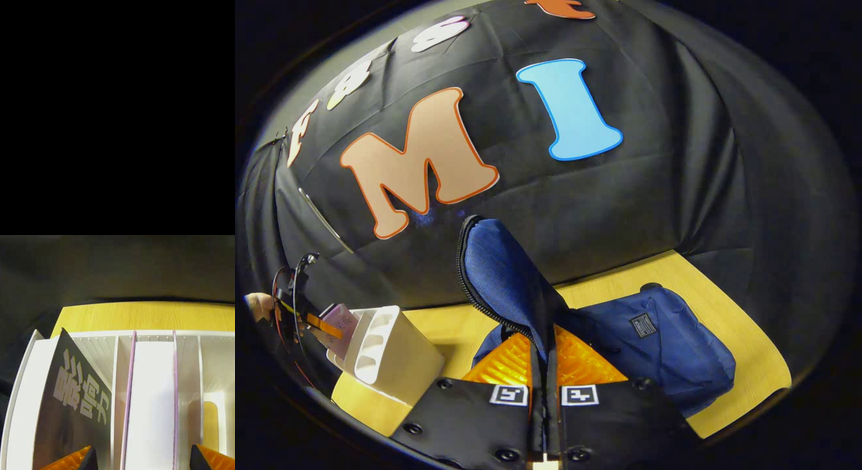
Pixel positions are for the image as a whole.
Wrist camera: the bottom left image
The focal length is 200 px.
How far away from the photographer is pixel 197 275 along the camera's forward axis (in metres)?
0.322

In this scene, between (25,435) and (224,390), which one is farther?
(224,390)

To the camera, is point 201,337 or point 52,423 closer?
point 52,423

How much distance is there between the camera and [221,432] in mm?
268

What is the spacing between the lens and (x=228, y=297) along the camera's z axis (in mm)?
366

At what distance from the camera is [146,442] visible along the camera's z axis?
0.095 metres

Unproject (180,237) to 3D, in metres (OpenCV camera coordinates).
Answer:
(0.088, -0.205, 0.238)

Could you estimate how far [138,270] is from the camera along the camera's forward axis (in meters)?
0.337

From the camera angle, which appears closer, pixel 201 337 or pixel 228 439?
pixel 201 337

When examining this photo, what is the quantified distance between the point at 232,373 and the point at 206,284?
0.218m

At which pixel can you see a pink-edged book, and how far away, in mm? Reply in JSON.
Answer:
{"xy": [148, 421], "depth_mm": 102}

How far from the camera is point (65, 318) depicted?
48.1 centimetres

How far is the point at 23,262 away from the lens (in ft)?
1.049

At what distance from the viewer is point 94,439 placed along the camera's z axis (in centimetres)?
18.7

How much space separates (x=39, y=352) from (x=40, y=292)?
33.0 cm

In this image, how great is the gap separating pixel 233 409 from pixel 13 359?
21.89 inches

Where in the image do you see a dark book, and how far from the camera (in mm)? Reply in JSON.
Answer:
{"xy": [72, 403], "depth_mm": 154}

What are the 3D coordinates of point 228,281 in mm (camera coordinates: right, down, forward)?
(208, -163, 310)

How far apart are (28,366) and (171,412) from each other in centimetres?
11.4
